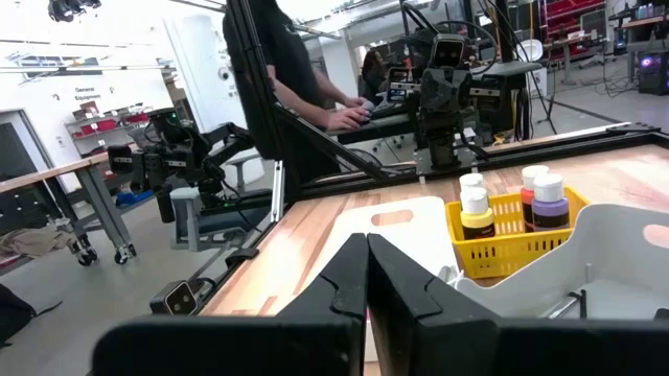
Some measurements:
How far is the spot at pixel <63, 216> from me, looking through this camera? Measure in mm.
3141 millimeters.

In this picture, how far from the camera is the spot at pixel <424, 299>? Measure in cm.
6.4 centimeters.

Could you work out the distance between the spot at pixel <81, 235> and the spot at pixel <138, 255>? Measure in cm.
56.4 centimeters.

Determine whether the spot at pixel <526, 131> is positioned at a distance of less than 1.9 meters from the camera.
Yep.

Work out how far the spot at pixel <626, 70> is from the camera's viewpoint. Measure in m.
4.346 meters.

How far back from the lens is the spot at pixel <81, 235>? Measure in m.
3.170 meters.

